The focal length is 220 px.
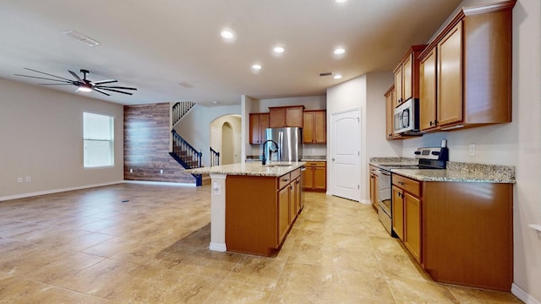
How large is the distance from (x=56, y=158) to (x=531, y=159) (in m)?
8.69

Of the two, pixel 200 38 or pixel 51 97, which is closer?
pixel 200 38

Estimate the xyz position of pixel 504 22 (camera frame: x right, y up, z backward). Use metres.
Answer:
(1.84, 1.02, -1.67)

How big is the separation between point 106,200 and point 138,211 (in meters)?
1.50

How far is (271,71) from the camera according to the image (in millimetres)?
4322

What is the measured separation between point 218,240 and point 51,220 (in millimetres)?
3081

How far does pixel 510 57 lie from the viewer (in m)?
1.66

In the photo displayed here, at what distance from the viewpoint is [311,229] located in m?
3.05

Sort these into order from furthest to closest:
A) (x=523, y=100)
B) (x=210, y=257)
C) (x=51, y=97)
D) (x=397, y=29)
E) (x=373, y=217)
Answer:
(x=51, y=97) > (x=373, y=217) > (x=397, y=29) > (x=210, y=257) > (x=523, y=100)

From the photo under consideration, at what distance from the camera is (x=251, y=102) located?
22.0 feet

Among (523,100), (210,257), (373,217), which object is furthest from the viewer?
(373,217)

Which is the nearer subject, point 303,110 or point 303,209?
point 303,209

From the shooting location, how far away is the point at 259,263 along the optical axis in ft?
7.08

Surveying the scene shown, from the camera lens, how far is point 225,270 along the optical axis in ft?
6.67

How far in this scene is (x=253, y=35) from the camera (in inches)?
116

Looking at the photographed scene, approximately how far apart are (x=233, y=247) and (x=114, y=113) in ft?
24.4

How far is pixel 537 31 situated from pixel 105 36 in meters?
4.42

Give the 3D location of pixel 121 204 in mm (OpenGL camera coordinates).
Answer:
(-3109, -1096, -4611)

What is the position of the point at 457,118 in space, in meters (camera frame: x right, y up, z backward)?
(1.60, 0.29, -1.83)

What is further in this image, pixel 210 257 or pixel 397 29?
pixel 397 29

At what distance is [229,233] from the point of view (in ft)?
7.95

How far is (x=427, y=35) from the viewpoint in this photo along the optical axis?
2892 millimetres

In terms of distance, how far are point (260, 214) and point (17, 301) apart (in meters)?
1.92
